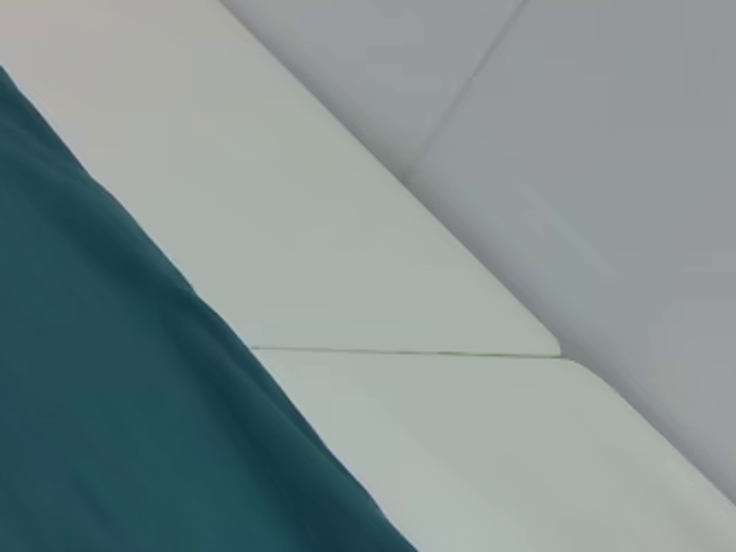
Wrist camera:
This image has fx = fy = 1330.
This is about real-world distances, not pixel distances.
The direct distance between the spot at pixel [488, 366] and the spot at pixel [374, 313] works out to 9 cm.
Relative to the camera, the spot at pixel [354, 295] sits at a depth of 78 cm.
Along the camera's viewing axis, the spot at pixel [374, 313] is 77 cm out.
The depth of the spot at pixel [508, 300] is 95 cm.
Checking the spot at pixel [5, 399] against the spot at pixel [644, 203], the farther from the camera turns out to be the spot at pixel [644, 203].
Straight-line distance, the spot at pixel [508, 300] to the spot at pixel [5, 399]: 53 cm.
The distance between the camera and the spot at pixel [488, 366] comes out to 82 cm.
